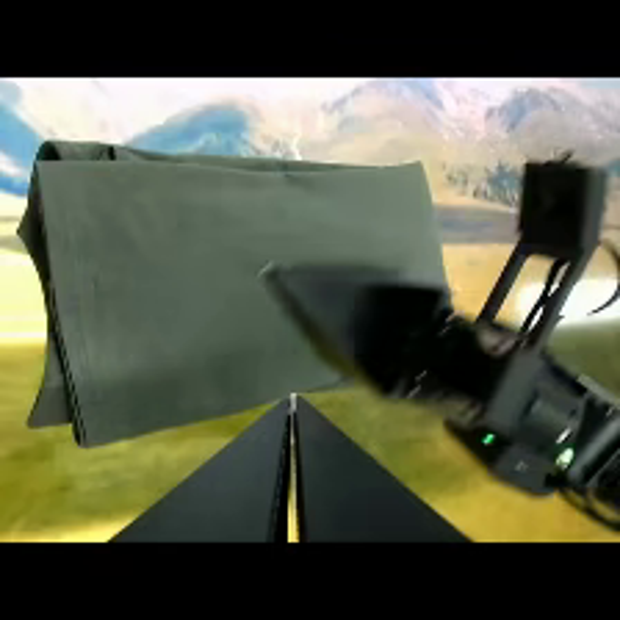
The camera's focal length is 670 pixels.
What's the z-distance of the surface at (380, 125) from the camera (centimetres)? Don't use digits.
=> Sixty-five centimetres
Which is the more faraway one, the surface at (153, 150) or the surface at (607, 388)?
=> The surface at (607, 388)
Does the surface at (95, 170) or the surface at (350, 250) sit farther from the camera?
=> The surface at (350, 250)
